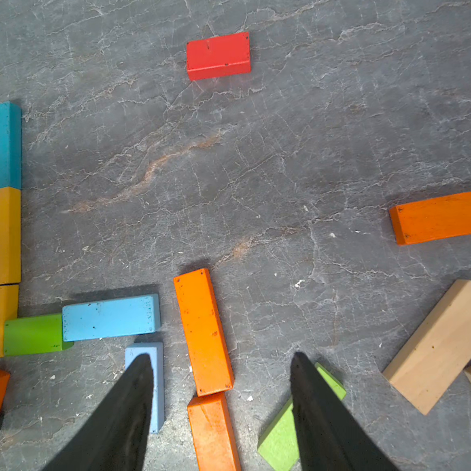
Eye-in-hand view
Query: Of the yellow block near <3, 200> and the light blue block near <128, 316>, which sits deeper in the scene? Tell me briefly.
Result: The yellow block.
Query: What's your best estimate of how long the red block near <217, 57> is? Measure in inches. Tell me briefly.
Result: Approximately 2.3 in.
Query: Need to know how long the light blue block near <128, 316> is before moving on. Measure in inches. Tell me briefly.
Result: 3.5 in.
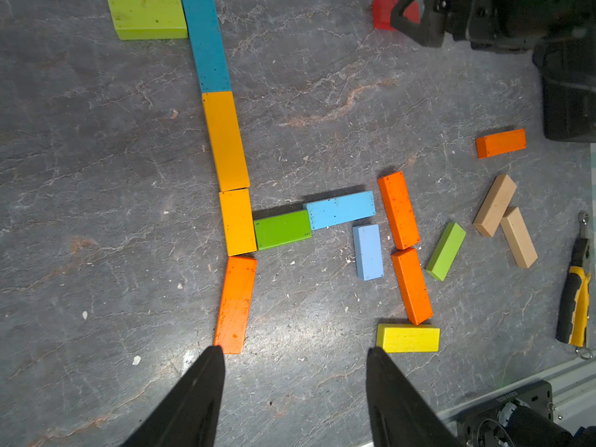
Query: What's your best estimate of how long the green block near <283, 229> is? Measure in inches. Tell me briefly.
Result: Approximately 2.3 in.
